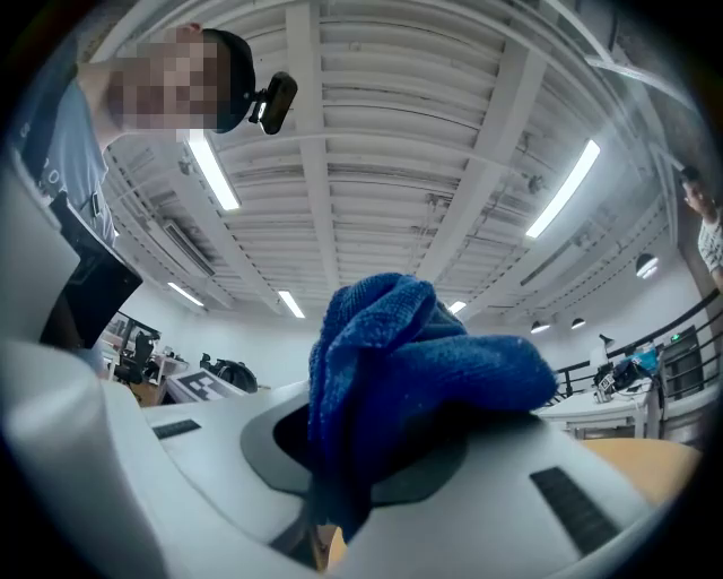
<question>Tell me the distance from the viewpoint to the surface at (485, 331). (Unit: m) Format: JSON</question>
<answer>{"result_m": 3.690}</answer>
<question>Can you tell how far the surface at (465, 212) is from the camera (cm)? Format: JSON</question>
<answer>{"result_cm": 146.3}</answer>
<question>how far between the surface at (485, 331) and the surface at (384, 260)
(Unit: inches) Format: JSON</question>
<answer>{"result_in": 131.9}</answer>
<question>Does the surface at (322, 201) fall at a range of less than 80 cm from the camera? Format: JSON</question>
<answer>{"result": false}</answer>
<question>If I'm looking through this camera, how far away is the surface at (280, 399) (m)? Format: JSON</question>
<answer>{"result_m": 0.074}</answer>
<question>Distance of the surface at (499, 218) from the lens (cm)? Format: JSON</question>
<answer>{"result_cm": 175.3}</answer>
